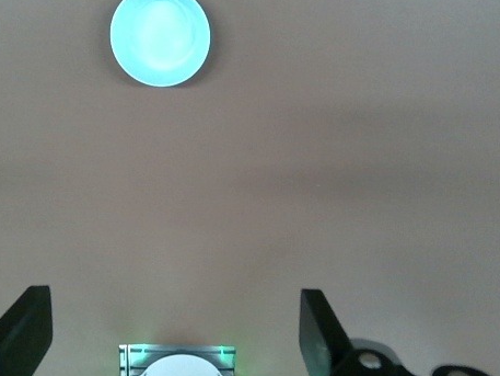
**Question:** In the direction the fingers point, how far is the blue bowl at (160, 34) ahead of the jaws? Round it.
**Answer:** 41 centimeters

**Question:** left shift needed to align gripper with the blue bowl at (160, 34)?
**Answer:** yes

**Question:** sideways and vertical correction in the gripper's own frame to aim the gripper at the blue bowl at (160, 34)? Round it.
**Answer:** 5 centimeters left and 16 centimeters up

